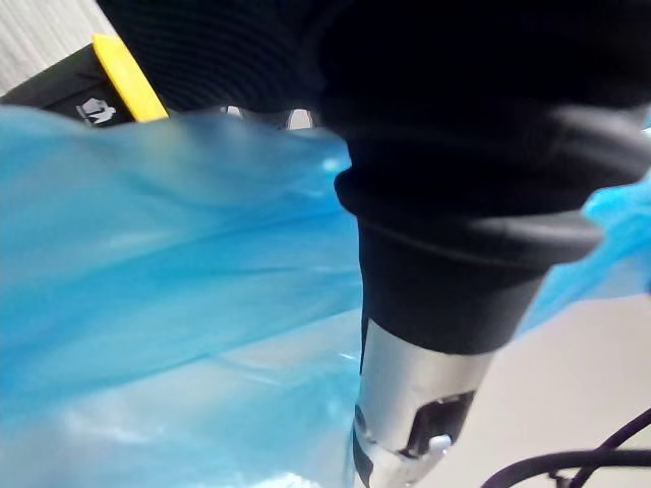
1. Find the distance between the spot at pixel <406, 423> and the camera. (Unit: cm)
8.4
2. Give the depth of the spot at pixel <392, 323> relative to the camera. (Unit: cm)
7.3
3. please estimate depth for the spot at pixel <464, 379>
(Unit: cm)
7.4
4. From where this photo was taken, how far away is the spot at pixel <299, 63> (cm)?
5.2
5. Determine whether the spot at pixel <377, 298> is located at a distance greater than 10 centimetres from the camera.
Nope
6. How far is the spot at pixel <507, 311> from where the picture was taken (cm)?
6.3
7. depth from camera for the spot at pixel <438, 418>
(Unit: cm)
8.2
